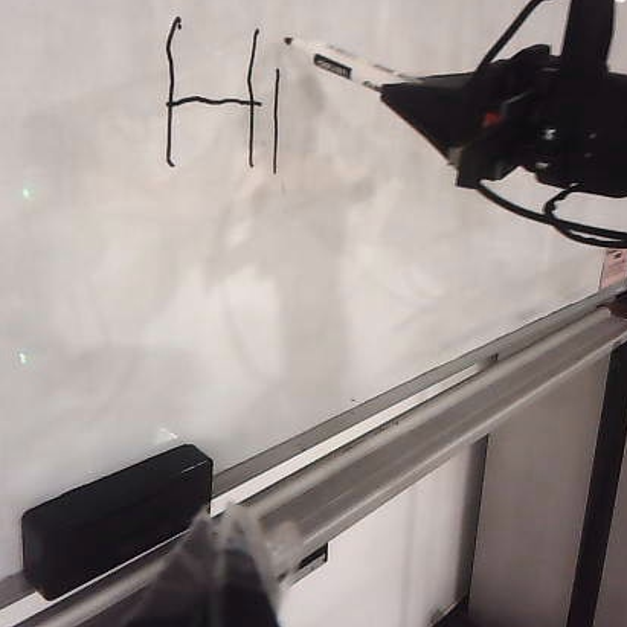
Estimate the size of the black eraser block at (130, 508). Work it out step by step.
True size ≈ 12.8 cm
Endpoints: (23, 562), (210, 469)
Size in the image = √((210 − 23)² + (562 − 469)²) = 209 px
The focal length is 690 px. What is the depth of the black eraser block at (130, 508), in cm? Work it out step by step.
Depth = focal length × true size / size in the image = 690 × 12.8 / 209 = 42.3 cm
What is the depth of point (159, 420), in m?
0.47
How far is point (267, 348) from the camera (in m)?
0.53
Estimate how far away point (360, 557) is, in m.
1.30
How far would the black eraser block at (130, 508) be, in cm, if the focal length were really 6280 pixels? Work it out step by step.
Depth = focal length × true size / size in the image = 6280 × 12.8 / 209 = 384.6 cm
